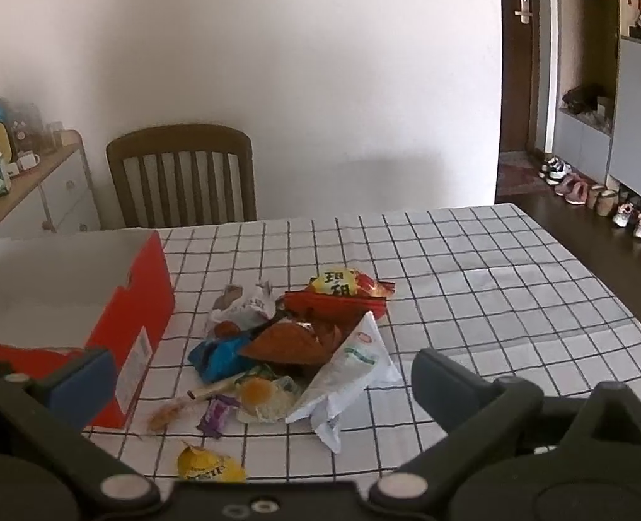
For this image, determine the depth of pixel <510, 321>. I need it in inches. 20 inches
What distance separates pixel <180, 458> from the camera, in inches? 13 inches
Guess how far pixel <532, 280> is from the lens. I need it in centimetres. 56 centimetres
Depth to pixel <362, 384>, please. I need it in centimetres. 38 centimetres
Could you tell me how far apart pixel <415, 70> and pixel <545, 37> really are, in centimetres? 197 centimetres
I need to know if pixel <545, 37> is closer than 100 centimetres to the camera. No
